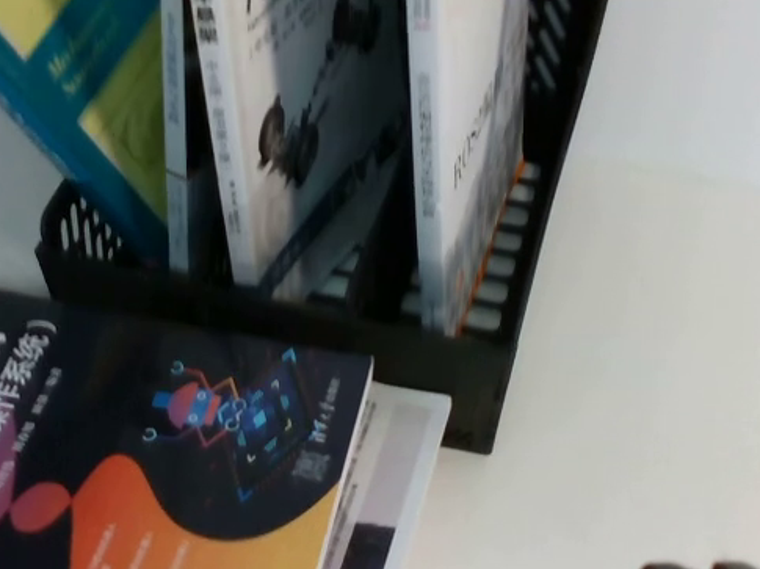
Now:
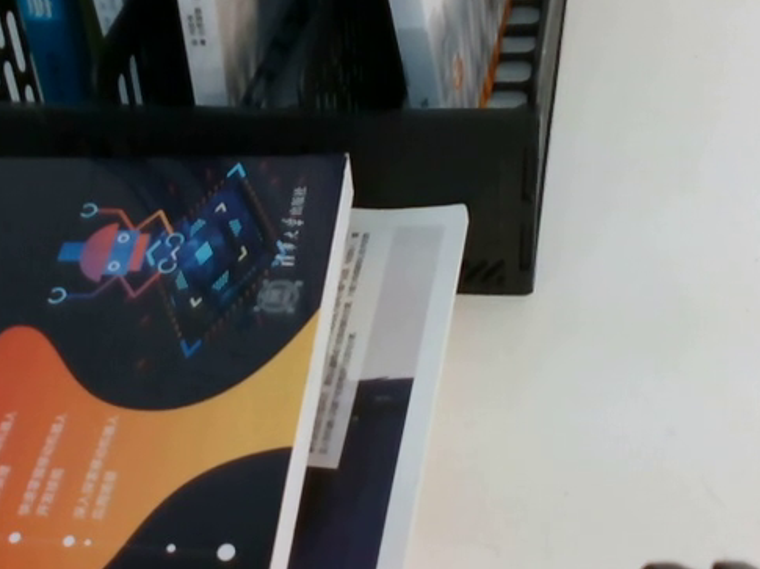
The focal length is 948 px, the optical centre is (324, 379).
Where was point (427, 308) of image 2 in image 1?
[411, 473]
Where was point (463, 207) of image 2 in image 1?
[448, 397]
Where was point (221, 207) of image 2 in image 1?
[276, 384]
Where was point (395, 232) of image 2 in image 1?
[396, 406]
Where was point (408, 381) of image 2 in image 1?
[391, 530]
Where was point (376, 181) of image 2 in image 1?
[388, 368]
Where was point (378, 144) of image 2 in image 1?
[394, 347]
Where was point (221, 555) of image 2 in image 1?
out of view
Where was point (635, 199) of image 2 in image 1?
[577, 394]
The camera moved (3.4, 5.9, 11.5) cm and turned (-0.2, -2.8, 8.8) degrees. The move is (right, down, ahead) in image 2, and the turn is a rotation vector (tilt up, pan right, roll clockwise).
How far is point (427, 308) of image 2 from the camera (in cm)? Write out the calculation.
Same point in image 1: (411, 473)
Lens distortion: small
With the camera's turn undone = (411, 473) rotated by (0.2, 2.8, -8.8) degrees = (471, 452)
Shift in y = 452 - 308 = 144 px
Pixels from centre = 452 - 379 = 73 px
Depth = (focal length * move down - pixels from centre * move ahead) / shift = (948 * 5.9 - 73 * 11.5) / 144 = (5593.2 - 839.5) / 144 = 4753.7 / 144 = 33.0 cm
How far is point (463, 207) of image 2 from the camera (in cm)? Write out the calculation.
Same point in image 1: (448, 397)
Lens distortion: small
With the camera's turn undone = (448, 397) rotated by (0.2, 2.8, -8.8) degrees = (496, 371)
Shift in y = 371 - 207 = 164 px
Pixels from centre = 371 - 379 = -8 px
Depth = (focal length * move down - pixels from centre * move ahead) / shift = (948 * 5.9 - (-8) * 11.5) / 164 = (5593.2 - (-92)) / 164 = 5685.2 / 164 = 34.7 cm
